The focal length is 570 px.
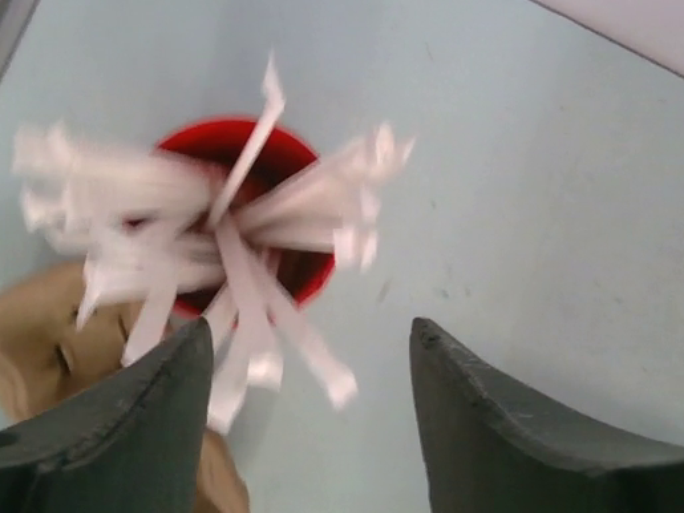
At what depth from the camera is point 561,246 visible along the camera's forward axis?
471 millimetres

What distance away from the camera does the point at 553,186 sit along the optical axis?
0.472 m

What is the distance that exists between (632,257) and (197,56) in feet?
1.263

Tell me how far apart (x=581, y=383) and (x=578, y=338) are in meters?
0.037

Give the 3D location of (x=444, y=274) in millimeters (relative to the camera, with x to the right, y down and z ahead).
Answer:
(80, 14, 452)

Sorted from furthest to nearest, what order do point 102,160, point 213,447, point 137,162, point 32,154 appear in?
point 213,447, point 137,162, point 102,160, point 32,154

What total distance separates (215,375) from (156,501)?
0.134m

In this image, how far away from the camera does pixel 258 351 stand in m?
0.224

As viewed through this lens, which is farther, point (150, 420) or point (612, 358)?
point (612, 358)

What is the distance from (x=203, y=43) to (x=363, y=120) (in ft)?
0.438

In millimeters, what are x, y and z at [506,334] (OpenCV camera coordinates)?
(130, 62, 460)

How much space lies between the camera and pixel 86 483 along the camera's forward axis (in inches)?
2.62

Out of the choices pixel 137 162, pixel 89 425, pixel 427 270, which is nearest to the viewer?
pixel 89 425

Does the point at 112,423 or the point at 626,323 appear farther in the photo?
the point at 626,323

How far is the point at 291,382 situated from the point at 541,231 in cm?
23.3

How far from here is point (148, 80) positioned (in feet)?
1.366

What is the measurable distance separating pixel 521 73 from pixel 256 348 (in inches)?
13.98

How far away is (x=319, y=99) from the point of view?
1.442 feet

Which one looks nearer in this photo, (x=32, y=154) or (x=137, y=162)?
(x=32, y=154)

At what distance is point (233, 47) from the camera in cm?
42.9

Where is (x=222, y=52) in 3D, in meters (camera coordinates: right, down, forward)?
(-0.091, -0.154, 0.427)

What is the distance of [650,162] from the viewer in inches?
19.22

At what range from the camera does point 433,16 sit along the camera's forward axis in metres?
0.458
